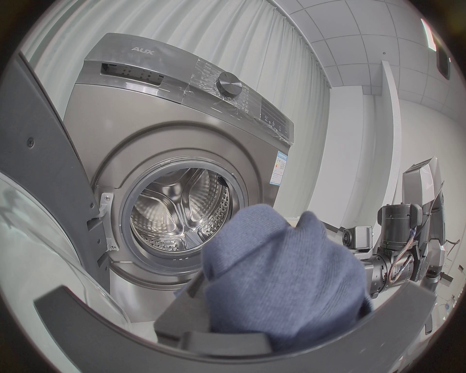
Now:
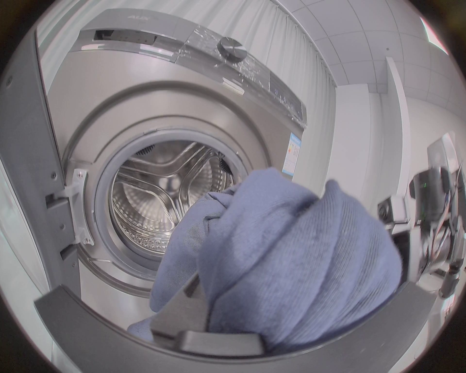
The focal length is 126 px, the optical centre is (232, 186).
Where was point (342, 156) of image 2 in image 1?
[334, 156]
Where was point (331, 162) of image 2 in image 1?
[323, 161]
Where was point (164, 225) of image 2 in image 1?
[167, 227]
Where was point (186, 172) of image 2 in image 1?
[186, 179]
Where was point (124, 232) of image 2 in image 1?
[139, 236]
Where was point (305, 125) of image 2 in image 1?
[291, 142]
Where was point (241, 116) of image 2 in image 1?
[235, 143]
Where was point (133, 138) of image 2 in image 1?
[152, 169]
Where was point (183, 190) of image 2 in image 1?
[184, 194]
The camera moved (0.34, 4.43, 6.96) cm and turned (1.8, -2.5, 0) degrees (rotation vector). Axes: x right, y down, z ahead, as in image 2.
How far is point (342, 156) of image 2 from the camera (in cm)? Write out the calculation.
Match in image 1: (334, 156)
Lens distortion: too large to triangulate
Depth ≈ 178.1 cm
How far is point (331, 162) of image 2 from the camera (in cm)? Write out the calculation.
Match in image 1: (323, 161)
Lens distortion: too large to triangulate
Depth ≈ 193.4 cm
